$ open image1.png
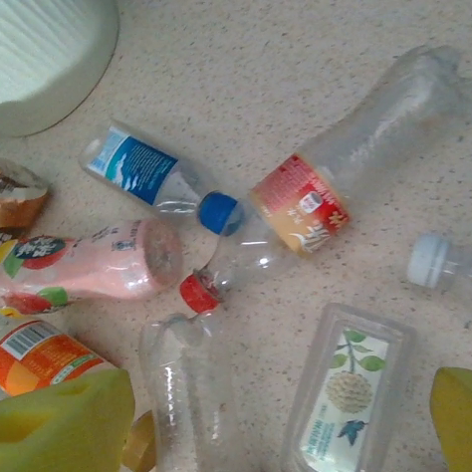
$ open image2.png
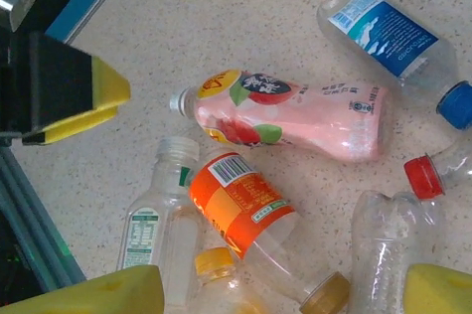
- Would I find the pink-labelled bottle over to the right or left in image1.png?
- Left.
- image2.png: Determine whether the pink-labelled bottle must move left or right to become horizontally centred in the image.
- Left.
